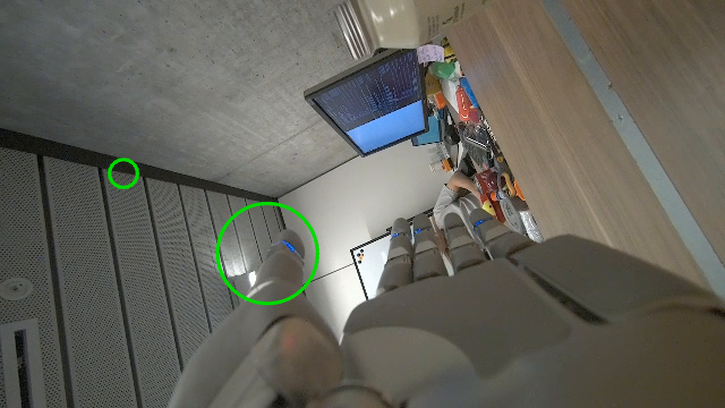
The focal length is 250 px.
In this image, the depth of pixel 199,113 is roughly 132 cm.
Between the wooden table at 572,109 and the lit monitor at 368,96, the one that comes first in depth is the wooden table.
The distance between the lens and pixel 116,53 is 92 cm.
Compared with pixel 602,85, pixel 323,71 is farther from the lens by 114 cm.
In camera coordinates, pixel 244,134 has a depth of 159 cm.
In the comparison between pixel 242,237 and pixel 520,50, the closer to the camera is pixel 520,50.
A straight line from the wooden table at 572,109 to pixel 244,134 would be 170 cm long.
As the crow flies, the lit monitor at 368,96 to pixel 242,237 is 160 cm.
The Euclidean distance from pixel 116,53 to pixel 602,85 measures 139 cm.
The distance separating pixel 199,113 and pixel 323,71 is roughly 68 cm.
